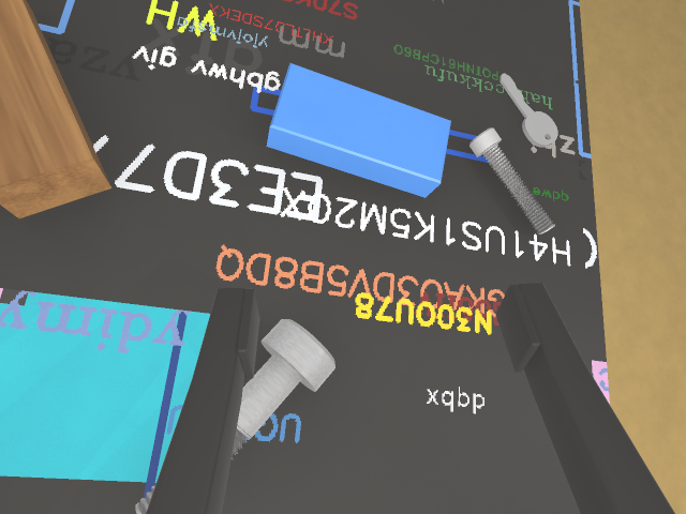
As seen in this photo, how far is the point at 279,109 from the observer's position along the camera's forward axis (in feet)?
0.672

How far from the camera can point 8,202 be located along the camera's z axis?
0.171 m

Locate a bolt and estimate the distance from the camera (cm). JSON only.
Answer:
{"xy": [276, 380], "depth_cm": 17.2}

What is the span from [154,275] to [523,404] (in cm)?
18.5

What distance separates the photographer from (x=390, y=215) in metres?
0.228

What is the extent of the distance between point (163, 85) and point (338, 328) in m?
0.145

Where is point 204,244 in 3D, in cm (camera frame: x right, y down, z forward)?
(-6.3, -0.6, 20.1)

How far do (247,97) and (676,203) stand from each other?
68.53 inches

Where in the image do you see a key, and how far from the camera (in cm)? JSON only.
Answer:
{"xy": [533, 119], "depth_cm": 26.4}

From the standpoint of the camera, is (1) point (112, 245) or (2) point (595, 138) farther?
(2) point (595, 138)

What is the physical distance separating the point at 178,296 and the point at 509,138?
20.2 centimetres

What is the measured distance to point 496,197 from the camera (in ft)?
0.810

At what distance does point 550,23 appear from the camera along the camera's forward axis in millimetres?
293

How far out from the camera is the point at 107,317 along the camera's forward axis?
0.184m

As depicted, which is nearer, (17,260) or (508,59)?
(17,260)

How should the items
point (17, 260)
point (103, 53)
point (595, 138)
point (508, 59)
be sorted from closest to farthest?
point (17, 260), point (103, 53), point (508, 59), point (595, 138)

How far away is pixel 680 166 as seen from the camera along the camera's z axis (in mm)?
1550

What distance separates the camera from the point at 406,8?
26.6 cm

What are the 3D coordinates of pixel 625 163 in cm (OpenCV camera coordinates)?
(95.1, -31.6, 149.0)

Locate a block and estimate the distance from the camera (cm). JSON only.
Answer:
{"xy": [359, 132], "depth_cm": 21.2}
